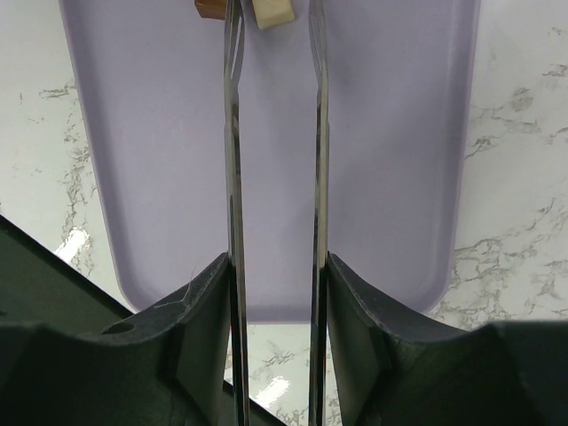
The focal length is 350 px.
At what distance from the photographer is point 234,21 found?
0.19 m

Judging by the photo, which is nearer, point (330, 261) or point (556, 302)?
point (330, 261)

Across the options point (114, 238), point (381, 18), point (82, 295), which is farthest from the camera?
point (82, 295)

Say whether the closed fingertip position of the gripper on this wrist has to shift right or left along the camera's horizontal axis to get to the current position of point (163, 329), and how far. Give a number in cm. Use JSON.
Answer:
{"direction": "left", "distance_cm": 2.0}

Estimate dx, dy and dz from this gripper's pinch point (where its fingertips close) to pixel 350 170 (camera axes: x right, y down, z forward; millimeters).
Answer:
(44, -47, 67)

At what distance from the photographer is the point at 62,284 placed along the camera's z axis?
0.25m

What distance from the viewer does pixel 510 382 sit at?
0.03 m

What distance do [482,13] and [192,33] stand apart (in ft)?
0.53

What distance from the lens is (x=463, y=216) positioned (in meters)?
0.22

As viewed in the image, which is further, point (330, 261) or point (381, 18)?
point (381, 18)

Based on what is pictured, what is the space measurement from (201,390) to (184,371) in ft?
0.06

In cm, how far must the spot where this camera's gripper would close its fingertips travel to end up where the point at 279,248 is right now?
8.5

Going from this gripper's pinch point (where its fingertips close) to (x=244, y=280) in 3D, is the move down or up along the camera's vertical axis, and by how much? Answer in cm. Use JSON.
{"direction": "down", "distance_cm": 2.6}

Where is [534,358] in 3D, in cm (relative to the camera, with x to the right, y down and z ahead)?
(2.4, 1.4, 3.3)

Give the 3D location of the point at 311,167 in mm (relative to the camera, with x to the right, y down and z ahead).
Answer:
(18, -29, 216)

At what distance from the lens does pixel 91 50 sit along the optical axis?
20.1 centimetres

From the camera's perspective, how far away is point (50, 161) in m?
0.23

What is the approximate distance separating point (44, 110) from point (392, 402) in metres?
0.25

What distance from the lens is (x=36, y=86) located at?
0.21m

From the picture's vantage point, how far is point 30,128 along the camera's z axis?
22.0 centimetres

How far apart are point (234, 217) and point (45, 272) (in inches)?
5.80

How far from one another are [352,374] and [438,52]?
183mm

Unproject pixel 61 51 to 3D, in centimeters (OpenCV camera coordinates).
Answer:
(-13.2, -9.7, 20.5)

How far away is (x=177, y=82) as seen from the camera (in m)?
0.20

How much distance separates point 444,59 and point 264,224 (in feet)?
0.47

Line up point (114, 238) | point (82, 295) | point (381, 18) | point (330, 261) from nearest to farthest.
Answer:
point (330, 261) → point (381, 18) → point (114, 238) → point (82, 295)
